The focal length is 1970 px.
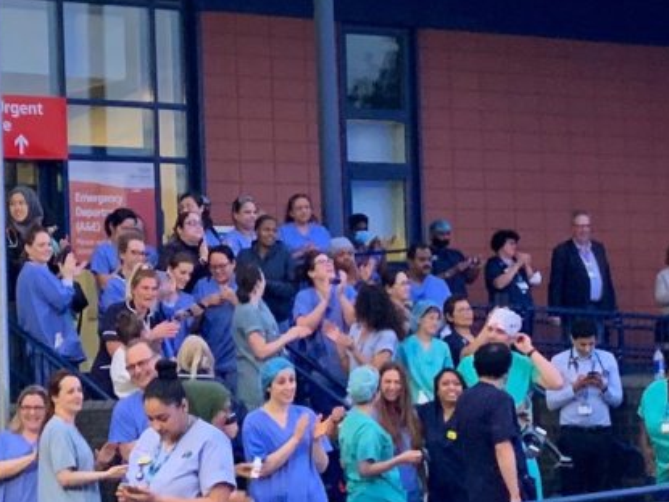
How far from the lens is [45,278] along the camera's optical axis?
14.5 metres

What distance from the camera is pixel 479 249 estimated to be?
23.4m

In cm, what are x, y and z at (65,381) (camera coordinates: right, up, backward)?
(-165, -80, -1202)

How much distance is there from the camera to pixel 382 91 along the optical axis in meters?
23.1

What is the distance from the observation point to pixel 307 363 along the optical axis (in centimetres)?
1630

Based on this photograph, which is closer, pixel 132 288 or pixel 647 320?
pixel 132 288

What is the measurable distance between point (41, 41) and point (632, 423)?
7207 millimetres

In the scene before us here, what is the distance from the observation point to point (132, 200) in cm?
2068

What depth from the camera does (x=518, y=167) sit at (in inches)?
939

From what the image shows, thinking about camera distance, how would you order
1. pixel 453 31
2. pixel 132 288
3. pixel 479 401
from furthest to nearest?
pixel 453 31, pixel 132 288, pixel 479 401

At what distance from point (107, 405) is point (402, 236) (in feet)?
31.9

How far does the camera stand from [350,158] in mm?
22578

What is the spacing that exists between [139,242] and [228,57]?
7037 mm

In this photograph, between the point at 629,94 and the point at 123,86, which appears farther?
the point at 629,94

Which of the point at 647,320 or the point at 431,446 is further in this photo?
the point at 647,320

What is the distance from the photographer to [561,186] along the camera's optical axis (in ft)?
79.4

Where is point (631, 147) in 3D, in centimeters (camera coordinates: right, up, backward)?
(373, 130, -2499)

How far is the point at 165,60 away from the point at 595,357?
721cm

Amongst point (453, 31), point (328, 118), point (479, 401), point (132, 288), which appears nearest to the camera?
point (479, 401)

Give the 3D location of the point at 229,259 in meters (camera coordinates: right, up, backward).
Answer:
(-0.82, -0.06, -15.28)

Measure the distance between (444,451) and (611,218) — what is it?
12211 mm

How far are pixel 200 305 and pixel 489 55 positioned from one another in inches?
389

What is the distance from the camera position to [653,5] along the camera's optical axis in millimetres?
25421
